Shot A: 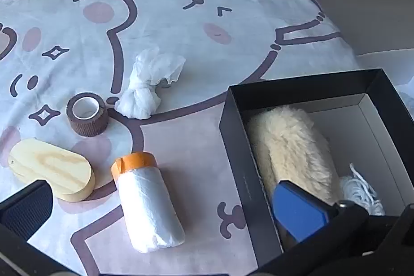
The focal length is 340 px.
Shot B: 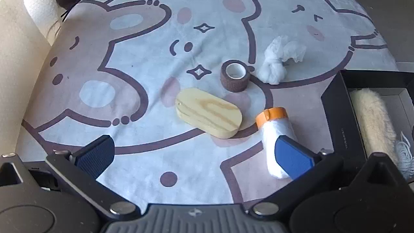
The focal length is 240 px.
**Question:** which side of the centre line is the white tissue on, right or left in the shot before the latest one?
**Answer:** left

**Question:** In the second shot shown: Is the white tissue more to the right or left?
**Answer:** right

